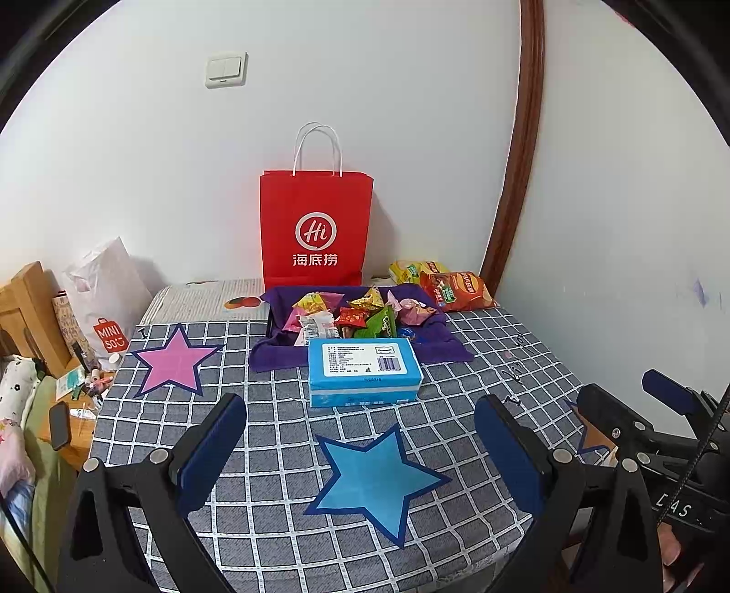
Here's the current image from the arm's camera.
how far between the spot at pixel column 316, row 486 and the table @ column 274, row 502
In inches, please.
approx. 2.1 in
From where this photo was taken, how far away is the blue box @ column 363, row 372, in inches?
approx. 14.7 in
Which has more distance from the camera: the table @ column 274, row 502 or the matt purple cloth @ column 452, row 349?
the matt purple cloth
how far away is the spot at pixel column 299, row 293 from the camera in this shot
In inches, please.
approx. 23.3 in
The red bag @ column 315, row 228 nearer to the lens than the spot at pixel column 509, row 382?
no
Looking at this photo, what's the depth of the spot at pixel column 224, row 288, in inches?
approx. 24.7 in
